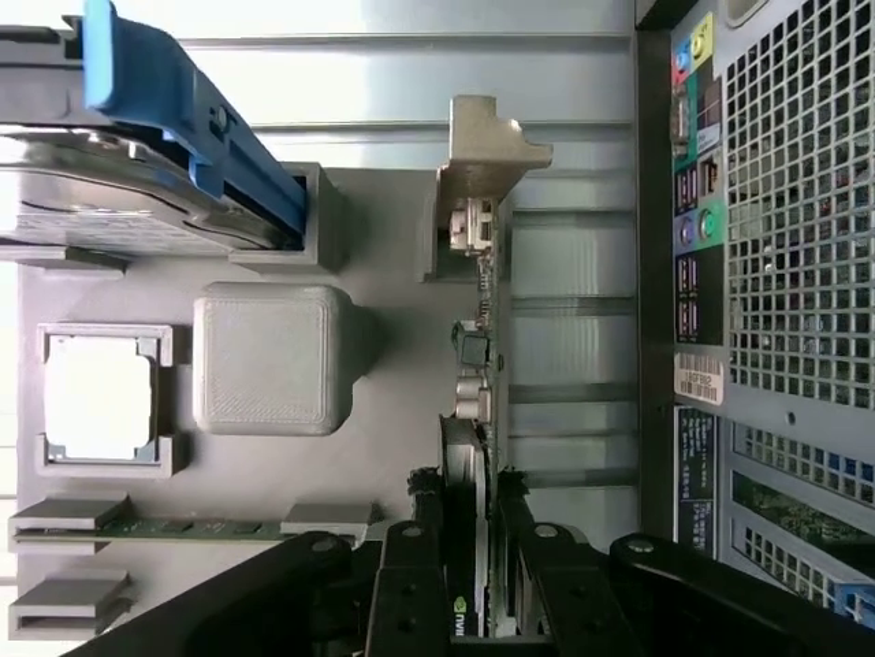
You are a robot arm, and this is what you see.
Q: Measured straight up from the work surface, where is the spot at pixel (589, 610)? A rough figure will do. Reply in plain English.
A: Its height is 16 centimeters.
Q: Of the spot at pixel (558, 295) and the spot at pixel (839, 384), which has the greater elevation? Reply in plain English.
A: The spot at pixel (839, 384) is higher.
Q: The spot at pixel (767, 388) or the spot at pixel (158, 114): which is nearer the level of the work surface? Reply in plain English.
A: The spot at pixel (767, 388) is lower.
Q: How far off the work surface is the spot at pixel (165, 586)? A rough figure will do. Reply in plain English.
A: Its height is 0 centimeters.
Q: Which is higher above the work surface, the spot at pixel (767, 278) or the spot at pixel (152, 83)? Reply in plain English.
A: It's the spot at pixel (152, 83).
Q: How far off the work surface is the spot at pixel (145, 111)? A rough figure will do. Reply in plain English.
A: It's 15 centimeters up.
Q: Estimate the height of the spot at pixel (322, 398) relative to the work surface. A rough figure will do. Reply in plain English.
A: It's 14 centimeters up.
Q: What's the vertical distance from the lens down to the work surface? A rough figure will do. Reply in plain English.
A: It's 24 centimeters up.
